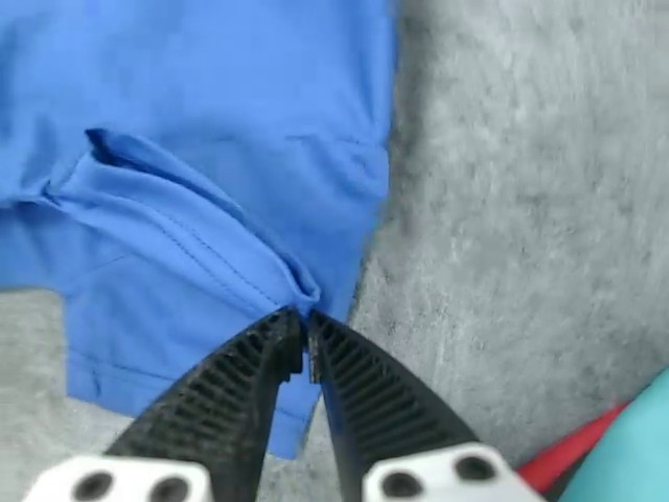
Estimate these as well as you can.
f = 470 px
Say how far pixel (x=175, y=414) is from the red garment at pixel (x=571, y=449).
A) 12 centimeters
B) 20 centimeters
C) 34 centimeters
B)
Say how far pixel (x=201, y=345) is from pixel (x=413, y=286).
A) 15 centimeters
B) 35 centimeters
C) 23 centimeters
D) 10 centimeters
D)
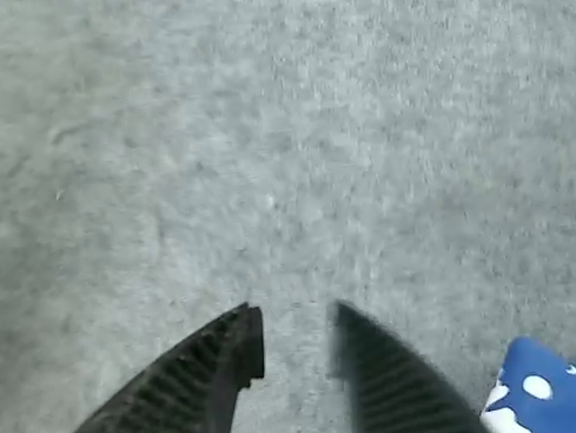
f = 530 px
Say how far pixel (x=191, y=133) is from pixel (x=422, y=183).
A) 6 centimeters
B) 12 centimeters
B)
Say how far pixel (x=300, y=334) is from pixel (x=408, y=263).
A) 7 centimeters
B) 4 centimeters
A)
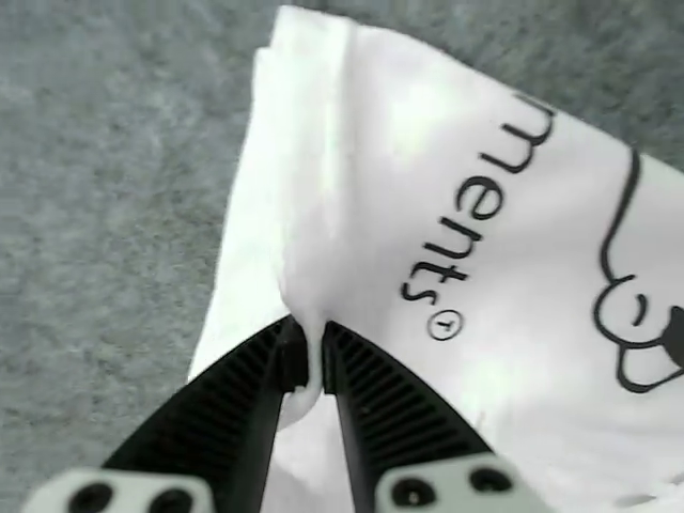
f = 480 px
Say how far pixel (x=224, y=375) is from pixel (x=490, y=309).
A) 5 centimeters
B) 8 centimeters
B)
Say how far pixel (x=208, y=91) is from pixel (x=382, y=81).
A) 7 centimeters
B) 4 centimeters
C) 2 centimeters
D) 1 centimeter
B)
